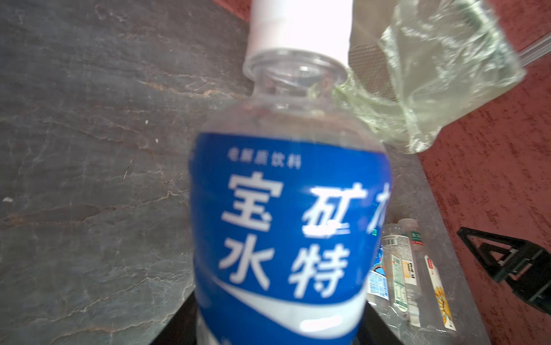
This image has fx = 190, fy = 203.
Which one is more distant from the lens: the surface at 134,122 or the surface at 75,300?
The surface at 134,122, I'd say.
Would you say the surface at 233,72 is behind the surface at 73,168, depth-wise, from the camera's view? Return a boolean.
true
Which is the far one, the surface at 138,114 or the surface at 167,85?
It's the surface at 167,85.
